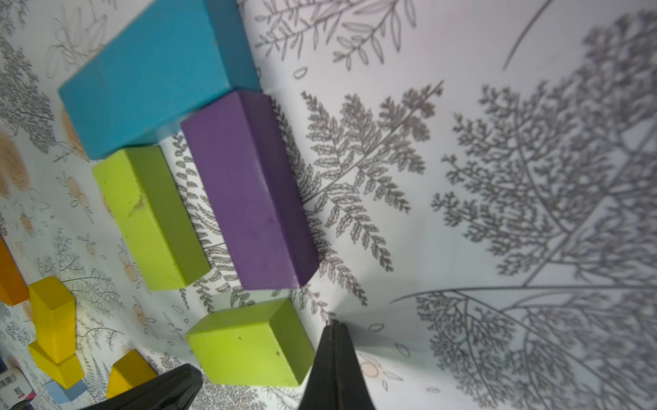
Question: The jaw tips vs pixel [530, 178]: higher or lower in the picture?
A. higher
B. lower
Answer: B

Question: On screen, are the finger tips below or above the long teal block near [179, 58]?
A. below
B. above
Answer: A

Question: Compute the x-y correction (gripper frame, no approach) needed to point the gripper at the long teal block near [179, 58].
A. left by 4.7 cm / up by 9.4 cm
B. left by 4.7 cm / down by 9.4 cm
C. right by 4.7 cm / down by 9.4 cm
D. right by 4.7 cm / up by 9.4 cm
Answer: A

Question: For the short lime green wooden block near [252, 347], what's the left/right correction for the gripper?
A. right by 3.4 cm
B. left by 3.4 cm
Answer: B

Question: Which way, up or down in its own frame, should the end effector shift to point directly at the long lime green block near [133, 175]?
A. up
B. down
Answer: A

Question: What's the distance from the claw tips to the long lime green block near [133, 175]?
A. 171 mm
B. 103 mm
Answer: B

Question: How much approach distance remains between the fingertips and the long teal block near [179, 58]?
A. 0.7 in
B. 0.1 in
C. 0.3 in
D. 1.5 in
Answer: A

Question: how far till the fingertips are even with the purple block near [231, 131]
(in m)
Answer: 0.008 m.

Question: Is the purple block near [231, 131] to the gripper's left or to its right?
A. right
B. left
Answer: B

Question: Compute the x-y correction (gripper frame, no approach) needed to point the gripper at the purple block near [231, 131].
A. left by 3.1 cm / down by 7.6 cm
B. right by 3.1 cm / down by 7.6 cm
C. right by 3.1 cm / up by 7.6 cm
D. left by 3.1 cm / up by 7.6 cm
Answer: D

